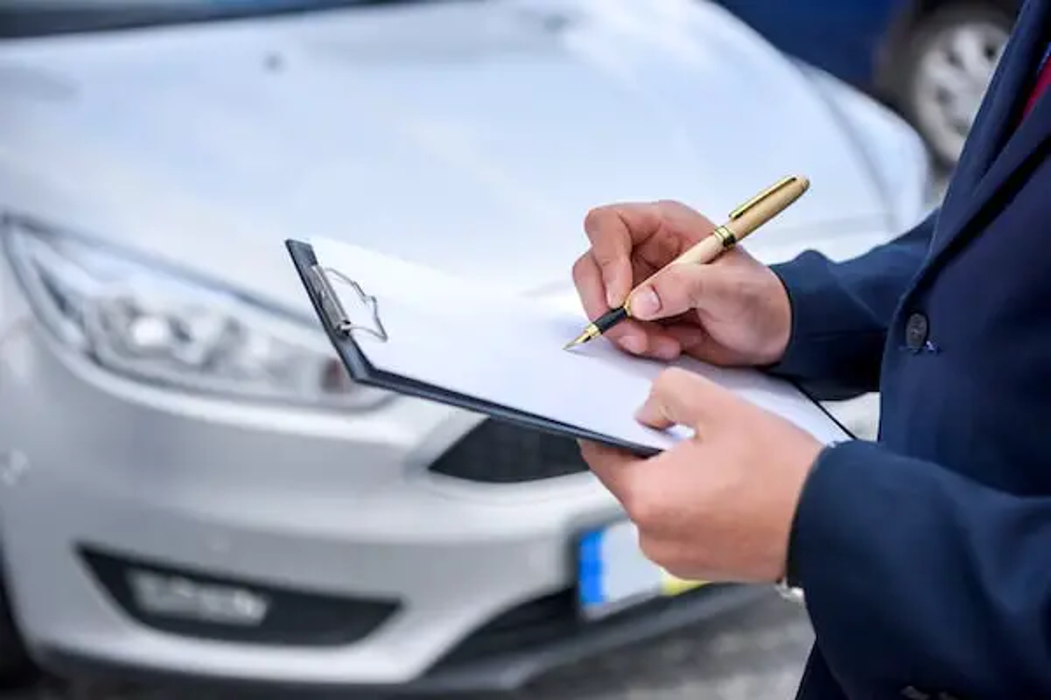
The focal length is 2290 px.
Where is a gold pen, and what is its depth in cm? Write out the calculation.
Location: (715, 242)
Edges: (564, 349), (804, 177)
Size in pixels = sqrt((804 - 564)^2 + (349 - 177)^2) = 295 px
True size: about 15.0 cm
Distance from the camera = focal length * true size / size in pixels = 2290 * 15.0 / 295 = 116.4 cm
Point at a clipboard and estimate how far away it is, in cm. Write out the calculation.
Location: (386, 380)
Edges: (291, 259), (848, 433)
Size in pixels = sqrt((848 - 291)^2 + (433 - 259)^2) = 584 px
True size: about 26.8 cm
Distance from the camera = focal length * true size / size in pixels = 2290 * 26.8 / 584 = 105.1 cm
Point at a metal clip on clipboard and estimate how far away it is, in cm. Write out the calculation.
Location: (337, 305)
Edges: (310, 268), (384, 342)
Size in pixels = sqrt((384 - 310)^2 + (342 - 268)^2) = 105 px
True size: about 4.8 cm
Distance from the camera = focal length * true size / size in pixels = 2290 * 4.8 / 105 = 104.7 cm
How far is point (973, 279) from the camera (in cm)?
98.7
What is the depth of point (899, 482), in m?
0.957
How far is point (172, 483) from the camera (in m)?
1.622
